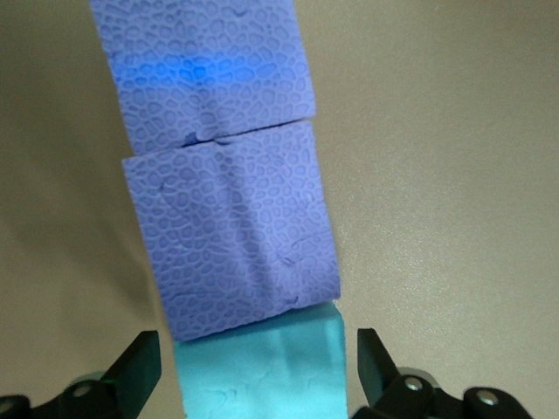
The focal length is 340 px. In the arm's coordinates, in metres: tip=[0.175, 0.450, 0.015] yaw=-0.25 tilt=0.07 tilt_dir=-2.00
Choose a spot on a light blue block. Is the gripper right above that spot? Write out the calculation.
Light blue block: pixel (278, 367)
Going straight down, the gripper lands at: (259, 333)
Gap right in the picture: about 0.009 m
Gap up in the picture: about 0.012 m (measured parallel to the ground, though from here the point appears below the landing spot)
Picture right, in the arm's axes = (cos(yaw), sin(yaw)) = (cos(-0.25), sin(-0.25)) = (0.969, -0.247)
Picture up, in the arm's axes = (-sin(yaw), cos(yaw)) = (0.247, 0.969)
Move = gap right * picture right + gap up * picture up = 0.009 * (0.969, -0.247) + 0.012 * (0.247, 0.969) = (0.012, 0.009) m
Target = tip + move = (0.175, 0.450) + (0.012, 0.009) = (0.187, 0.459) m
Length of the move = sqrt(0.012^2 + 0.009^2) = 0.015 m
Lined up (within 0.02 m)? 0.015 < 0.02, so yes
